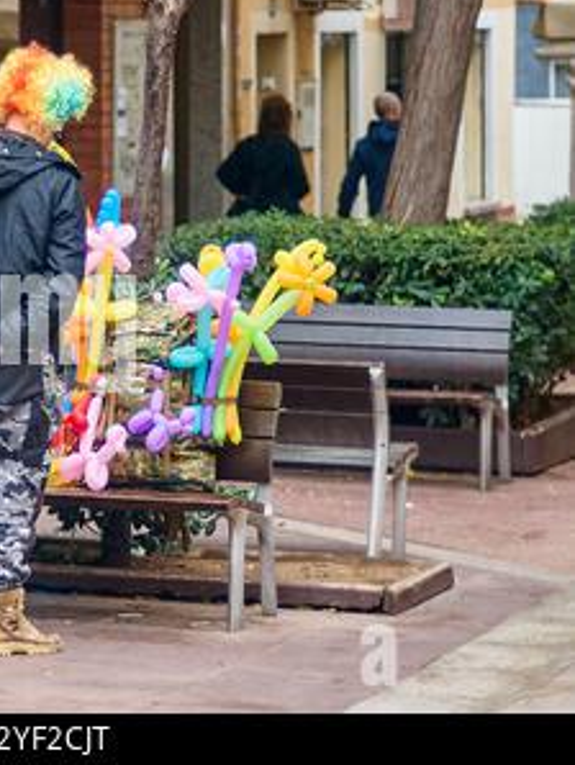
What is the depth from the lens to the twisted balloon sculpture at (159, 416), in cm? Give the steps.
Edges: (165, 369), (133, 442)
Real size parallel to the image plane ≈ 26.9 cm
Size in pixels = √((165 - 133)² + (442 - 369)²) = 80 px
Focal length ≈ 3100 px
Depth = focal length · real size / size in pixels = 3100 · 26.9 / 80 = 1042.4 cm
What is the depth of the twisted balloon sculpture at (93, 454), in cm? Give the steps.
Edges: (103, 397), (59, 480)
Real size parallel to the image plane ≈ 31.7 cm
Size in pixels = √((103 - 59)² + (480 - 397)²) = 94 px
Depth = focal length · real size / size in pixels = 3100 · 31.7 / 94 = 1045.4 cm
